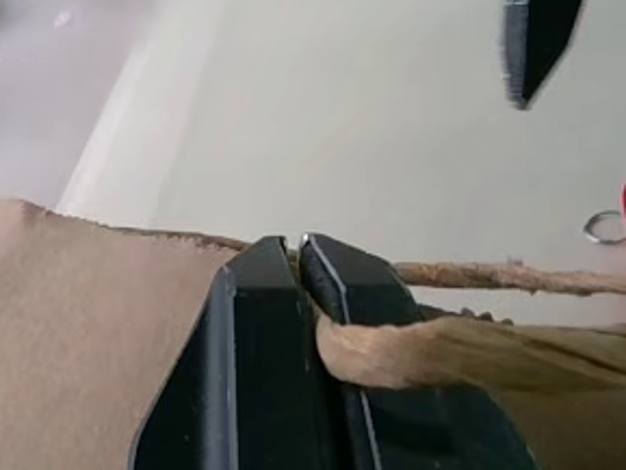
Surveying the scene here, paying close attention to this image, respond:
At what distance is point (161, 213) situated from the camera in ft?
1.195

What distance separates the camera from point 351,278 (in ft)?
0.266

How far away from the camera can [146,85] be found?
0.480 m

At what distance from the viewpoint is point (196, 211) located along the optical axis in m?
0.358

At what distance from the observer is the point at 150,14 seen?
1.870ft

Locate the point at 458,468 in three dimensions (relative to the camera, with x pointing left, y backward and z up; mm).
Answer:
(-10, -63, -17)

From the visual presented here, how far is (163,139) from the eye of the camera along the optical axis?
16.63 inches

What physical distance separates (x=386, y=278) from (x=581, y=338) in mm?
18

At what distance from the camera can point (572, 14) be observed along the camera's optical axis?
260 millimetres

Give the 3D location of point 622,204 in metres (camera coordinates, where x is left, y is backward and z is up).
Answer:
(-0.104, -0.300, 0.010)

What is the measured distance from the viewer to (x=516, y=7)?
247 millimetres

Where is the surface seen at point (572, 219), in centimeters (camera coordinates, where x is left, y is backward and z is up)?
(-8.7, -29.9, 0.5)

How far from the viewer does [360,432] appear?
6.5 cm
